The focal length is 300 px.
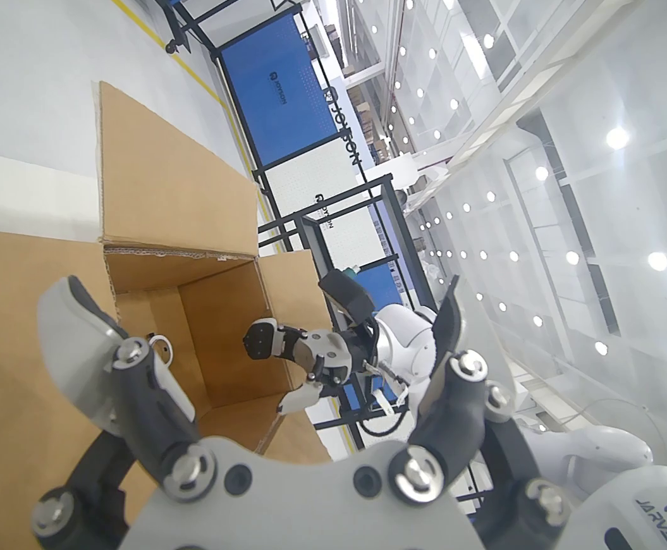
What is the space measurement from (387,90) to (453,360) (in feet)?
21.330

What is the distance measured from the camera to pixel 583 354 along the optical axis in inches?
189.42

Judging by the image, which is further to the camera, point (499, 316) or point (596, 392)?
point (499, 316)

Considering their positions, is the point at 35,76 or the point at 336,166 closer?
the point at 35,76

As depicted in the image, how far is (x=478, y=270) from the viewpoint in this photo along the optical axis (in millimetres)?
6189

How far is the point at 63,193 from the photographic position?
0.339 m

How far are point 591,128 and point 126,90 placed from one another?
4900mm

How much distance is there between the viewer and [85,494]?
62 mm

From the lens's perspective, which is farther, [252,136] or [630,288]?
[630,288]

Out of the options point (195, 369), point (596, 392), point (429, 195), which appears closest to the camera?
point (195, 369)

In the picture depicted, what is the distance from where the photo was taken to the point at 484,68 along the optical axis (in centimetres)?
411.0

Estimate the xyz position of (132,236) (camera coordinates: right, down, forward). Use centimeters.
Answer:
(-14.3, -2.8, 20.1)

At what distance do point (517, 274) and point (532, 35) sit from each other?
3.579m

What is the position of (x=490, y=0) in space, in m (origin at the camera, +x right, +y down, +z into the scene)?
(1.971, -3.399, 3.603)

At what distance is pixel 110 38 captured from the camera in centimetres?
145.3

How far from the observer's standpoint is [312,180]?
10.213ft

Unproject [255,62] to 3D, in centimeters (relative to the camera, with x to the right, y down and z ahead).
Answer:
(-83.2, -227.9, 306.7)

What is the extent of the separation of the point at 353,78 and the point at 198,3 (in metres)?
3.372

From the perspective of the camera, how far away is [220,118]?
2.759 metres

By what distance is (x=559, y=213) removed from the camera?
4382mm

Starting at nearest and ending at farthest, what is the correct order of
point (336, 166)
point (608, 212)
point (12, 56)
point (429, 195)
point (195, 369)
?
point (195, 369) → point (12, 56) → point (336, 166) → point (608, 212) → point (429, 195)

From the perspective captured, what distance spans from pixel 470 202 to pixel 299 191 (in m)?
4.043

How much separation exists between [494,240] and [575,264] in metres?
1.445
